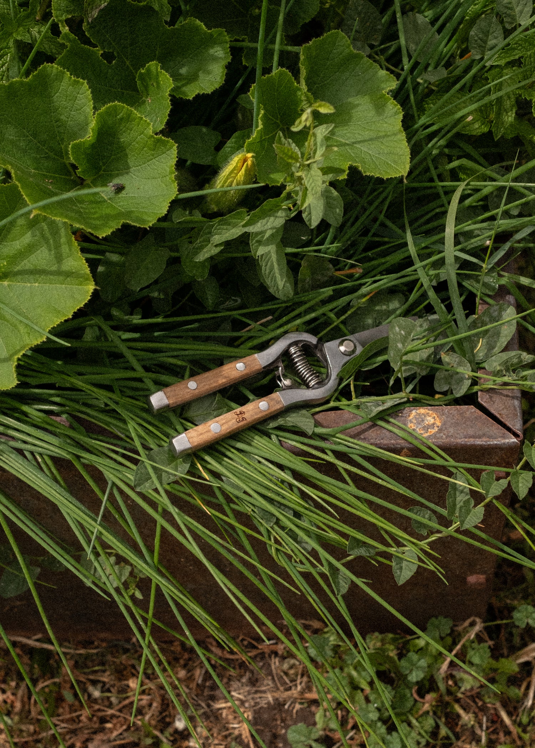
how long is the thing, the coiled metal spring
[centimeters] 3.5 centimetres
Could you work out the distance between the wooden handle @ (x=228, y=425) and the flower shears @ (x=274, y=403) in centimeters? 3.7 centimetres
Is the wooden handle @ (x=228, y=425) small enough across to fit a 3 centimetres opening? yes
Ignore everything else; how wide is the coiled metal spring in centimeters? 1.1 centimetres
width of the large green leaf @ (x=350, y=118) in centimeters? 10.1 centimetres
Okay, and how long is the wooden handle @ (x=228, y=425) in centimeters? 8.2 centimetres
